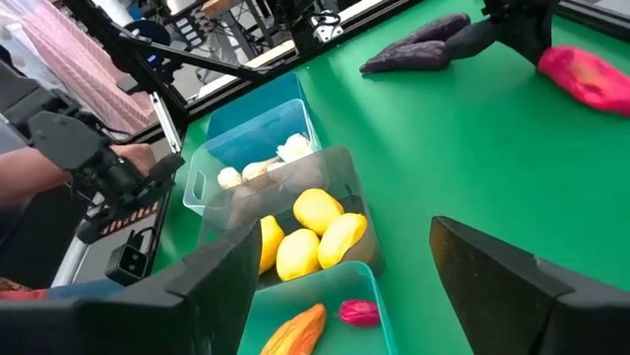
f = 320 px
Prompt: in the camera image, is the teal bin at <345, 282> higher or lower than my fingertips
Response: lower

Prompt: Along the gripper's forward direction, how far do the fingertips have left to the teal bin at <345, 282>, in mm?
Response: 156 mm

